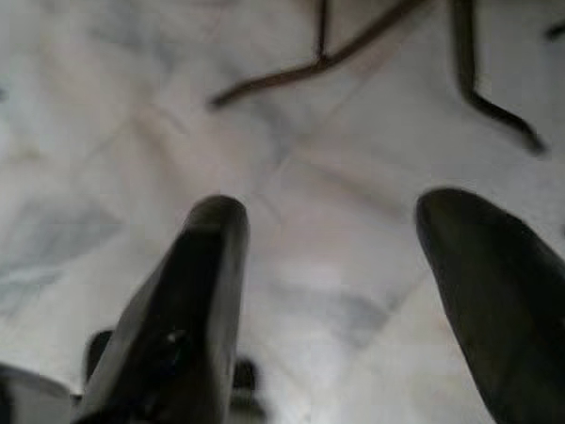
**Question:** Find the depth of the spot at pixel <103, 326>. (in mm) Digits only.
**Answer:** 624

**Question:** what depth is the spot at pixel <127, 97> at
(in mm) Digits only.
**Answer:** 787

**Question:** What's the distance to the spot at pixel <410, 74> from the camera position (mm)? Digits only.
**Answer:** 827

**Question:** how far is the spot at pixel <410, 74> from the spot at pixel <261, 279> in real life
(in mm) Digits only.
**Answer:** 548

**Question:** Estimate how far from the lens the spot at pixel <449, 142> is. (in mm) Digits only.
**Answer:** 802

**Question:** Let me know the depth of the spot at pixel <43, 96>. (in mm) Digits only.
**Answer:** 792

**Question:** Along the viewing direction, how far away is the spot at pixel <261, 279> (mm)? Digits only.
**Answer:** 665

